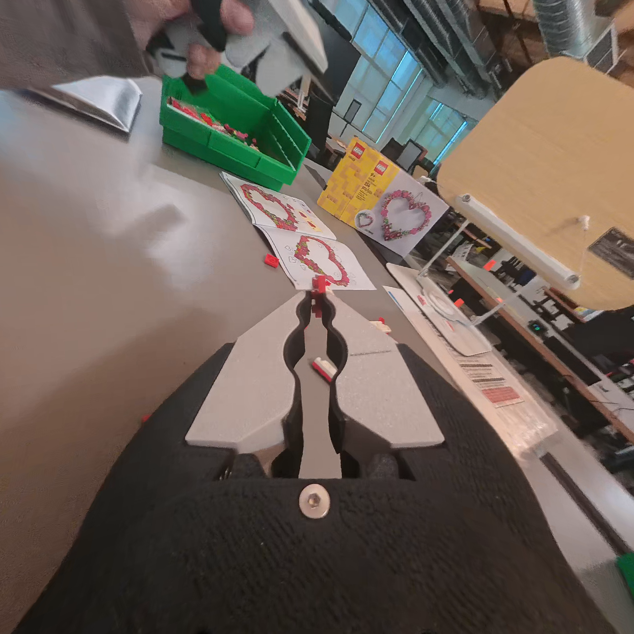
<question>Is the separation between the green bin seen at (236, 151) and the camera under 90 centimeters?</question>
<answer>yes</answer>
<question>How far away from the viewer does the silver bag seen at (99, 99) sit? Answer in a sentence.</question>
<answer>The distance from the camera to the silver bag seen at (99, 99) is 33.9 centimeters.</answer>
<question>How much distance lies between the green bin seen at (236, 151) and the loose red brick seen at (272, 261), point to point? Answer in a sentence.</question>
<answer>Going straight from the green bin seen at (236, 151) to the loose red brick seen at (272, 261) covers 21.5 centimeters.</answer>
<question>From the camera's point of view, how much farther is the yellow box seen at (353, 185) than the loose red brick seen at (272, 261)? Answer in a sentence.</question>
<answer>The distance from the camera to the yellow box seen at (353, 185) exceeds that to the loose red brick seen at (272, 261) by 21.6 centimeters.</answer>
<question>What depth would a depth sensor at the camera report for pixel (344, 37)? Answer in a sentence.</question>
<answer>The camera's distance to pixel (344, 37) comes out to 490.1 centimeters.</answer>
